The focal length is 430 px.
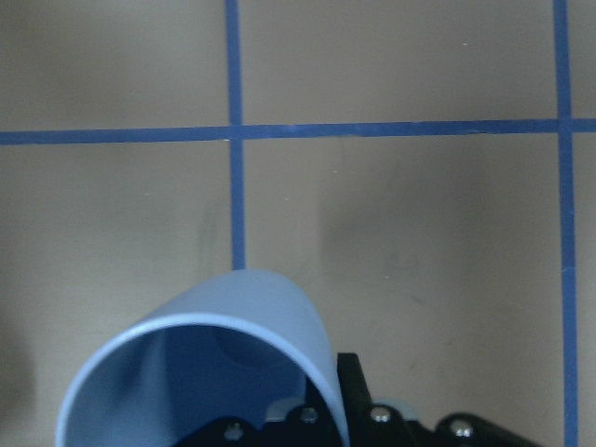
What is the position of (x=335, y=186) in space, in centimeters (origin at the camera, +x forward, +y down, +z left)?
(31.1, -2.5, -2.3)

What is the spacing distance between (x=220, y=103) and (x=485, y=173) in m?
0.20

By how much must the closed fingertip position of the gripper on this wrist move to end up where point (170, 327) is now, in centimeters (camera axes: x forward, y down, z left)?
(3.7, -1.1, 7.2)

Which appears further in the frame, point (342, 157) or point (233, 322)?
point (342, 157)

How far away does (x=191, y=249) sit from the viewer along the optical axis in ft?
1.03

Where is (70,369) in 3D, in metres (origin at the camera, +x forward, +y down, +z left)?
(0.319, 0.111, 0.173)

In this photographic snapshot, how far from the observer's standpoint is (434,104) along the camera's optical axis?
308 millimetres

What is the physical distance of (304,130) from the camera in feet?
1.02

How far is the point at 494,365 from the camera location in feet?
1.01

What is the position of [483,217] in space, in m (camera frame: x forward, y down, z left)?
(0.308, -0.002, -0.129)

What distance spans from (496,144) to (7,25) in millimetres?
369

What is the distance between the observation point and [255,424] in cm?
19.7

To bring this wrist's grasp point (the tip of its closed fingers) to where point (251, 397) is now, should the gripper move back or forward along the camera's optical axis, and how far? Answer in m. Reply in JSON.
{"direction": "forward", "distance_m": 0.055}

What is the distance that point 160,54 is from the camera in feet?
1.03

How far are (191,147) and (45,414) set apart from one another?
0.23m

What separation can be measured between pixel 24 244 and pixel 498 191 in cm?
34.9

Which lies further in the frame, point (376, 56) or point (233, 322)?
point (376, 56)

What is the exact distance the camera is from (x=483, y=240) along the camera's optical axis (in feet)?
1.01

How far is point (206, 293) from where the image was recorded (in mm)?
178

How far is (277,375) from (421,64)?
9.11 inches

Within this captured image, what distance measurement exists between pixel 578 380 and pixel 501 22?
0.861 ft

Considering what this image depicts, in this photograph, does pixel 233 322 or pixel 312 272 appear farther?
pixel 312 272

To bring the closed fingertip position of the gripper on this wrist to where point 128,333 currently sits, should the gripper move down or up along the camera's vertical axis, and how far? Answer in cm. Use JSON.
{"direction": "up", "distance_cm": 2.5}

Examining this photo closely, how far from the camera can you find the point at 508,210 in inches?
12.10

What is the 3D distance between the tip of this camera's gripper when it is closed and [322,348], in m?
0.02
